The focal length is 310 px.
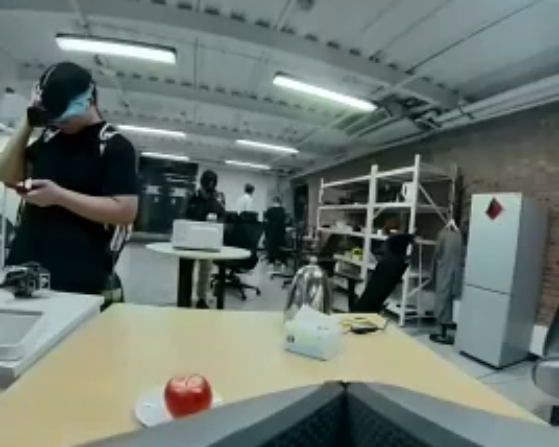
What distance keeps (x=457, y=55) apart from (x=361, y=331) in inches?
112.70

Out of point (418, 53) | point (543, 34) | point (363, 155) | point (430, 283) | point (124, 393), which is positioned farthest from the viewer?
point (363, 155)

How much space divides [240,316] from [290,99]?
395.8 cm

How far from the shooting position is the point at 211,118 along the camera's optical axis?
5.386 meters

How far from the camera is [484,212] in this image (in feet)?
7.713

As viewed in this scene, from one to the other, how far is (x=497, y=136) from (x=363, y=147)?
8.501 ft

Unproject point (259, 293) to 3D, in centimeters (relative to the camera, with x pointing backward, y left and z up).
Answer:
(-438.3, 29.0, -97.5)

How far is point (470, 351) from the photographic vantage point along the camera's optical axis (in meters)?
2.321

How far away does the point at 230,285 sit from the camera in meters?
4.574

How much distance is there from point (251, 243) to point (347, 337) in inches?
142.45

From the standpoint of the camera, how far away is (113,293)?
1362 mm

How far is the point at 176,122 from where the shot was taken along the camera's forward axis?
18.077ft

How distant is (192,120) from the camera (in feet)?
17.955

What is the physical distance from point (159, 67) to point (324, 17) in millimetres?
2340

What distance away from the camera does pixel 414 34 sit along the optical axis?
237.8 centimetres

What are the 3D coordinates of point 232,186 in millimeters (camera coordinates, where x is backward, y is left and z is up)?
(-5896, 875, 677)

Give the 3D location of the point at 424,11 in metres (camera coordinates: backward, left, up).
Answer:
(-2.049, -1.074, 1.700)

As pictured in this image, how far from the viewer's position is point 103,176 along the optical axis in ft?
3.828

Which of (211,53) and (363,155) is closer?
(211,53)

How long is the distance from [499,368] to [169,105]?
5.607m

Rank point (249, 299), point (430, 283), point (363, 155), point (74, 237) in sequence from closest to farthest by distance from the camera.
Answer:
point (74, 237)
point (430, 283)
point (249, 299)
point (363, 155)

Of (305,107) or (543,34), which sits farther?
(305,107)

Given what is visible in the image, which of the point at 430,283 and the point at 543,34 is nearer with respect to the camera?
the point at 543,34
